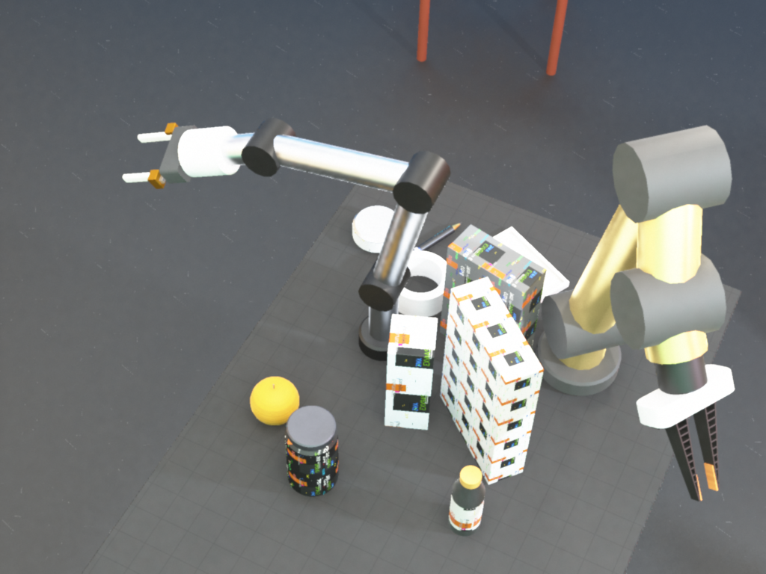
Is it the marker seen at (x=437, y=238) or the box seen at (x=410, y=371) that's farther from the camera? the marker
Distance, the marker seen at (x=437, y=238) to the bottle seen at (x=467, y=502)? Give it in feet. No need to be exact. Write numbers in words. two feet
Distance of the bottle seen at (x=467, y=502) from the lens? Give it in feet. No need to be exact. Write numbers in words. six feet
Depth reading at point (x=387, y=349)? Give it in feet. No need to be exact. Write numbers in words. seven feet
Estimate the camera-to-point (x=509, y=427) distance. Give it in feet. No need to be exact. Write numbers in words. six feet
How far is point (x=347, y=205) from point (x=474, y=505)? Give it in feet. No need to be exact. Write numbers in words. two feet
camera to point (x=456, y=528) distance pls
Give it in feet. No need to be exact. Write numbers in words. six feet
